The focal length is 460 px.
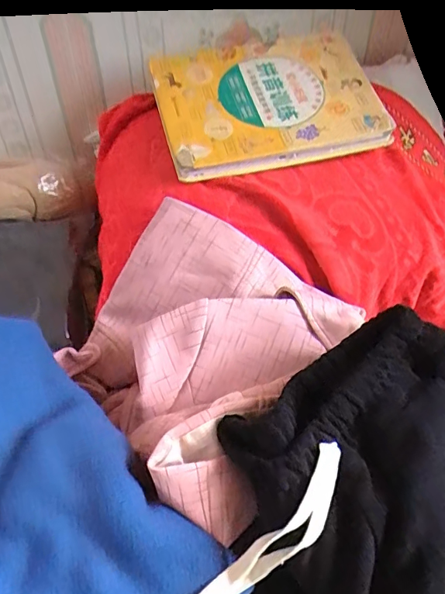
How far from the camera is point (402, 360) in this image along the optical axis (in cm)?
39.9

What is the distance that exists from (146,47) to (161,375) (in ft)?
1.641

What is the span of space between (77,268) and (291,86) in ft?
1.282

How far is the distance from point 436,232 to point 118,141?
44.1 cm

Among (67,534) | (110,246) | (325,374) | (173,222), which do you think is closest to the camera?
(67,534)

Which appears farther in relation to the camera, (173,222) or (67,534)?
(173,222)

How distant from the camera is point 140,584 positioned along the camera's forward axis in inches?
13.62

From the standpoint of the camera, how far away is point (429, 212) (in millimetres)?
592

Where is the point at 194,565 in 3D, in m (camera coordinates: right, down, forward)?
(-0.022, 0.207, 0.356)

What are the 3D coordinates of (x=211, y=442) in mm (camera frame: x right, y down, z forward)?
(-10, 124, 394)

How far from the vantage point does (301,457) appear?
356mm

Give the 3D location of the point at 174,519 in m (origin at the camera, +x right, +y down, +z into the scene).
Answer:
(-0.038, 0.178, 0.369)

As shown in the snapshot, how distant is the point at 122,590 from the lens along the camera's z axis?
342mm

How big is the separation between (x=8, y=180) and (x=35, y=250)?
12.5 centimetres

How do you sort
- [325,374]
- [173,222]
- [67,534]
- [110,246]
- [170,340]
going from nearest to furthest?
[67,534]
[325,374]
[170,340]
[173,222]
[110,246]

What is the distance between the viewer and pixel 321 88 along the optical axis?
2.011 feet

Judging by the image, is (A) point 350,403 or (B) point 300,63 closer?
(A) point 350,403

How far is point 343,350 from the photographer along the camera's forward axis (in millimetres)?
421

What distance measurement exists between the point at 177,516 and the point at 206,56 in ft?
1.880

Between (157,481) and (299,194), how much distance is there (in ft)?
1.200

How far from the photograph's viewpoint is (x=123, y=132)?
2.092 ft

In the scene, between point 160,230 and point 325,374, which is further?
point 160,230

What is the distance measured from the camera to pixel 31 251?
0.627 m
